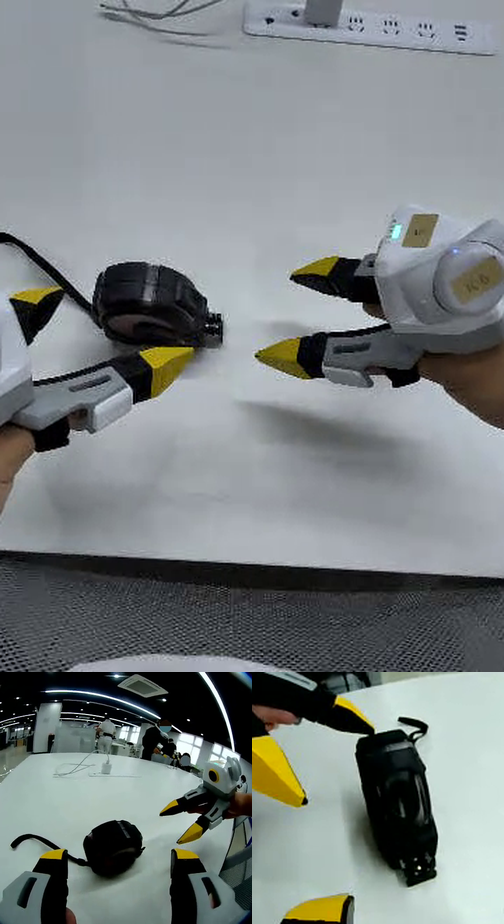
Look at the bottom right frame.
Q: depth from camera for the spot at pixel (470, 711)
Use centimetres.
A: 38.2 cm
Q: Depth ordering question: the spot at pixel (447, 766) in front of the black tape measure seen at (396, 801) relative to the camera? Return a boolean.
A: false
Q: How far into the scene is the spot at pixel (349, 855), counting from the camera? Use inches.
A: 9.0 in
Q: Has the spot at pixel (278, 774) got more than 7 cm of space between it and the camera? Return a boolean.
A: true
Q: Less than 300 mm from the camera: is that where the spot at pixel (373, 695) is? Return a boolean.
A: false
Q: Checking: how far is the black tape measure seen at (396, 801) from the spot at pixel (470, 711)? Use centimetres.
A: 26.6 cm
